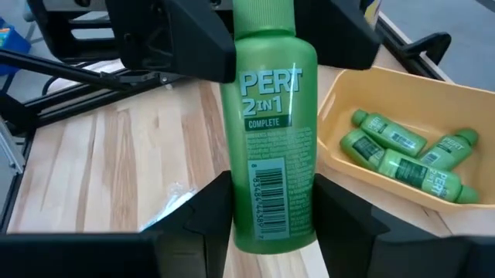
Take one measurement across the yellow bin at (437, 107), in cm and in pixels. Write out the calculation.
True size ≈ 15.2 cm
Edge pixels: (399, 194), (424, 78)
Size in pixels = √((424 - 399)² + (194 - 78)²) = 119 px
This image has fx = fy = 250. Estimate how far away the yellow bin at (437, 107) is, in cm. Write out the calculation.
Depth = focal length × true size / size in pixels = 250 × 15.2 / 119 = 31.9 cm
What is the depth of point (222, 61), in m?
0.070
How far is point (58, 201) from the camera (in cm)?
43.0
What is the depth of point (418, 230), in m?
0.062
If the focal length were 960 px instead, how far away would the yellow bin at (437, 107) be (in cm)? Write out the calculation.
Depth = focal length × true size / size in pixels = 960 × 15.2 / 119 = 122.6 cm
